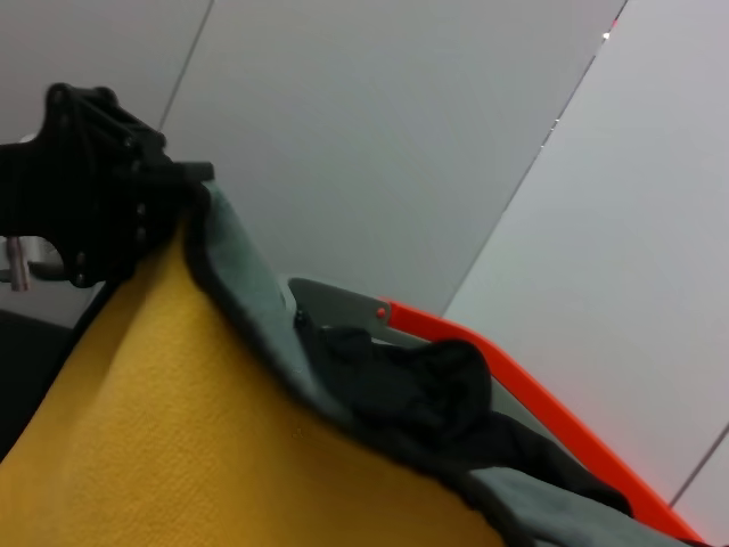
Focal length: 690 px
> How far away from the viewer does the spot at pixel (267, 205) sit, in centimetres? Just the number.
73.0
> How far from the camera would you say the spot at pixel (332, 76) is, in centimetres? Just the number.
69.4
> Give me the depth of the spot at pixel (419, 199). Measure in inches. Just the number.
31.0
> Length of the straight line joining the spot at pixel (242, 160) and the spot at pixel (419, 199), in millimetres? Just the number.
208
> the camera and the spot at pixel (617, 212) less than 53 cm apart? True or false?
false
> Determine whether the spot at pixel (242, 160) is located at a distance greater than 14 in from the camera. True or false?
true
